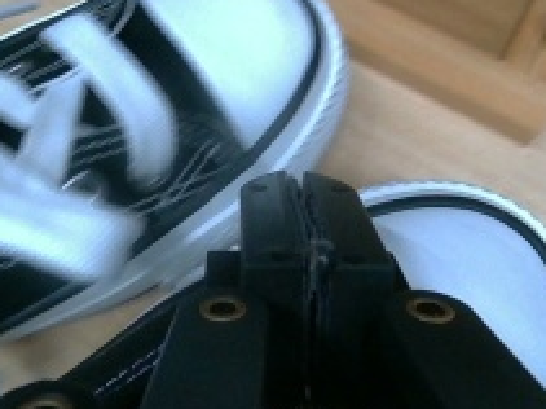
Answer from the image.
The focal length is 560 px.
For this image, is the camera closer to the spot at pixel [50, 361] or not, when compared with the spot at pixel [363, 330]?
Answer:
No
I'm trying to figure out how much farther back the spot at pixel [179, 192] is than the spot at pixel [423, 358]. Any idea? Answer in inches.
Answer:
2.7
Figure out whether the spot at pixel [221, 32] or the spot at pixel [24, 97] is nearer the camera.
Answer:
spot at pixel [24, 97]
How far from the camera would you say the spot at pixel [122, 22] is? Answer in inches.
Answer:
5.7
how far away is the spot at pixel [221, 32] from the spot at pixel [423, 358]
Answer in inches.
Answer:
4.2
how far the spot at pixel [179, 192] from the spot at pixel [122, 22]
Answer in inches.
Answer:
1.9
